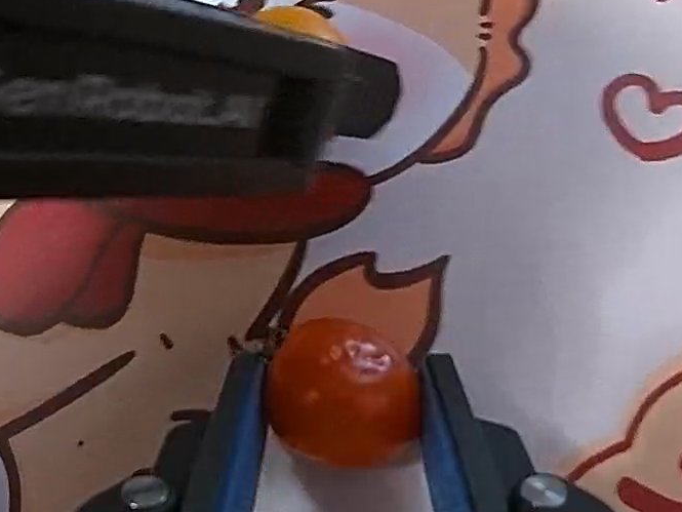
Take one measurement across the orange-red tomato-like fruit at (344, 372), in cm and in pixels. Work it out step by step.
Physical size ~ 2.8 cm
Edges: (339, 466), (348, 320)
Apparent size = sqrt((348 - 339)**2 + (466 - 320)**2) = 146 px
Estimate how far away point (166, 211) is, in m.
0.164
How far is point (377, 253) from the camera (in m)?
0.148
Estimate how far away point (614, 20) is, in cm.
17.1
